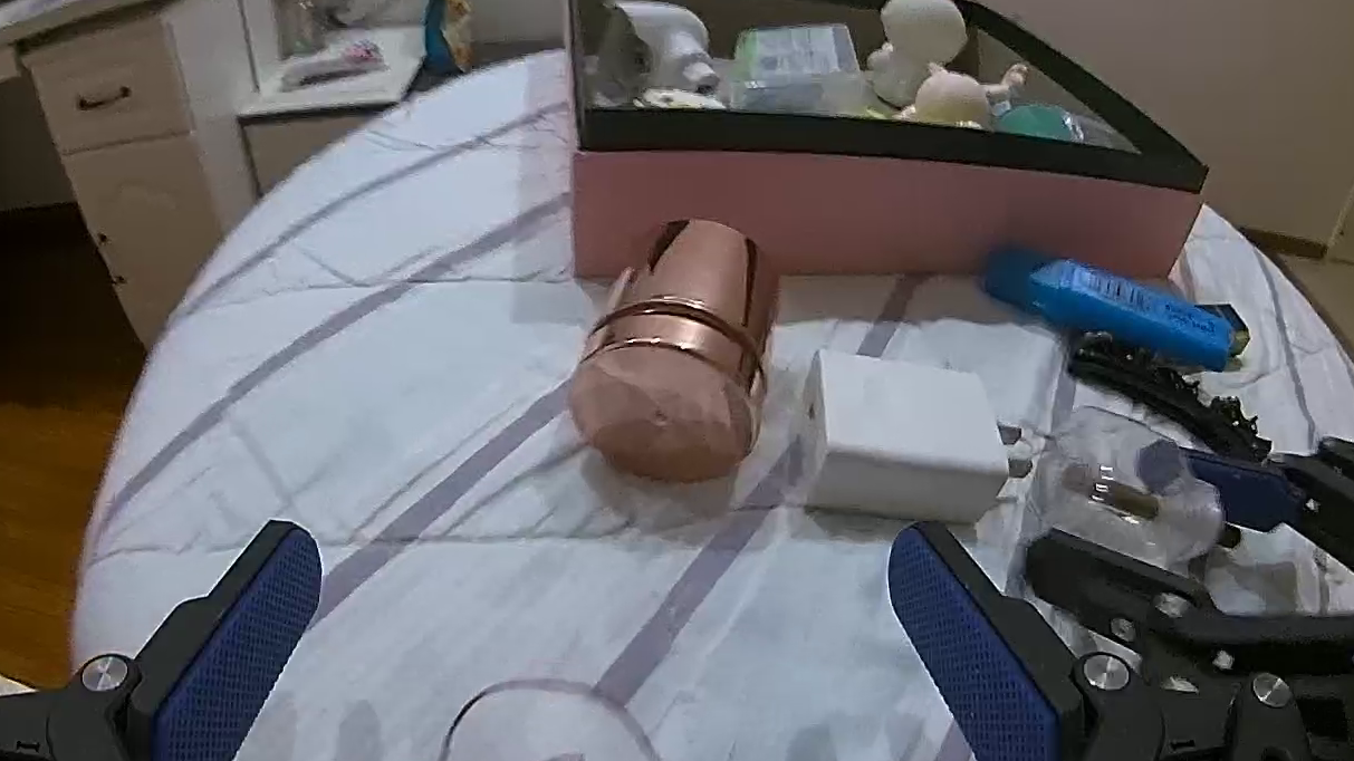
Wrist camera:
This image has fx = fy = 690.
Question: Teleop here, how wide is the shiny copper-coloured cup so I can set the jaws, in metres?
Answer: about 0.040 m

Question: Figure out the length of the shiny copper-coloured cup. [metres]
Answer: about 0.066 m

Question: Estimate how far from the lens the shiny copper-coloured cup is. [metres]
Answer: about 0.148 m

